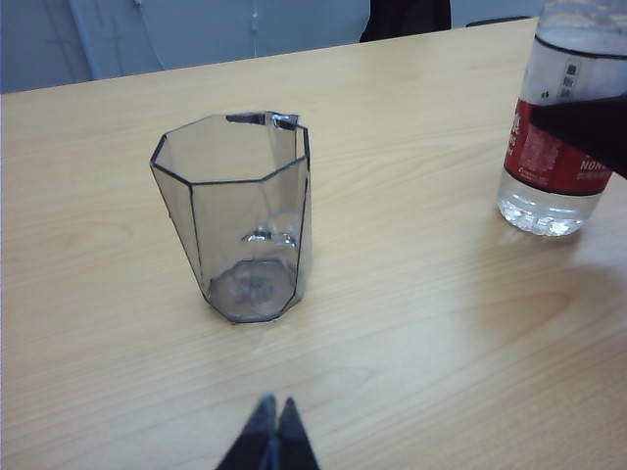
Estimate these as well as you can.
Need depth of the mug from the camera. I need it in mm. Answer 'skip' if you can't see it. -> Depth: 214 mm.
